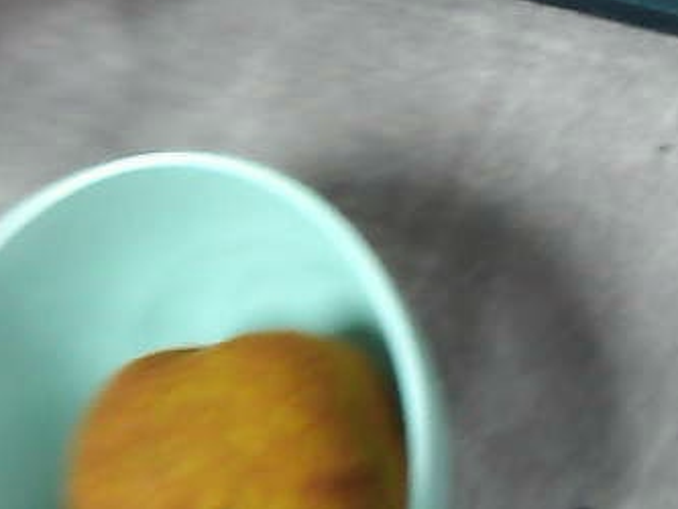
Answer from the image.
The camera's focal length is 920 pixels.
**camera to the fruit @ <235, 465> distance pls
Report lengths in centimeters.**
16.9 centimeters

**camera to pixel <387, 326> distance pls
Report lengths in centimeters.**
15.4 centimeters

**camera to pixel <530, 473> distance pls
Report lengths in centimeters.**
18.9 centimeters

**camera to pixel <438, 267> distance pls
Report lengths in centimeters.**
21.1 centimeters

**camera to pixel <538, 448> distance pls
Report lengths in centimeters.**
19.0 centimeters

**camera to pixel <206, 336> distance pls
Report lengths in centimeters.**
22.1 centimeters

